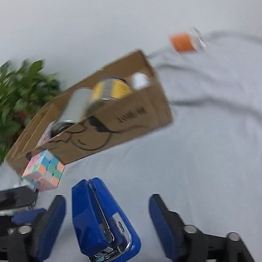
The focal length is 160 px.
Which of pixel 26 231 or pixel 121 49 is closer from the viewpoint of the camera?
pixel 26 231

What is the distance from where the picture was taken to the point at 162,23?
0.579 metres

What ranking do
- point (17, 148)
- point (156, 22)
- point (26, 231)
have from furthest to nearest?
point (156, 22) → point (17, 148) → point (26, 231)

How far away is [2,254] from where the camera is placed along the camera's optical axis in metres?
0.041

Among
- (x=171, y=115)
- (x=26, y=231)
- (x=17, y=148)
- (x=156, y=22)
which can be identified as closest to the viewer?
(x=26, y=231)

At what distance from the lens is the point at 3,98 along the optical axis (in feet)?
1.699

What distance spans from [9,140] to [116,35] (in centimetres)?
70.7

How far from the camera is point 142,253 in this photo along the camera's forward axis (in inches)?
4.57

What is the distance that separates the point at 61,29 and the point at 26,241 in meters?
0.773

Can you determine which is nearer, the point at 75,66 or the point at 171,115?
the point at 171,115

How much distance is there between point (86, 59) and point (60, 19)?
9.58 inches

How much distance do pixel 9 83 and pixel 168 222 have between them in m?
0.737

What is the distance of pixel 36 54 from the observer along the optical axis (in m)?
0.624

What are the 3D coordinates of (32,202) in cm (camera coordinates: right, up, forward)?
(-9.6, -6.8, 12.4)

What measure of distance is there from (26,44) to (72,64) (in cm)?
27.0

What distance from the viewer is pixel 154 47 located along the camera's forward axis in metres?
0.652

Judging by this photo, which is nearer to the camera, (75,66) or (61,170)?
(61,170)

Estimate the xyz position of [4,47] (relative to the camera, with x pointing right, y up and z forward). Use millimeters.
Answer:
(-622, 471, 558)

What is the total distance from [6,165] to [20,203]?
50.6cm

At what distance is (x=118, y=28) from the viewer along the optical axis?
23.38 inches

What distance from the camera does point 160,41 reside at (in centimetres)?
63.2

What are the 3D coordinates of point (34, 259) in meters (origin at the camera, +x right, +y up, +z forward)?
(-0.041, -0.057, 0.044)

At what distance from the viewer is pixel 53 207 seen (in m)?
0.083
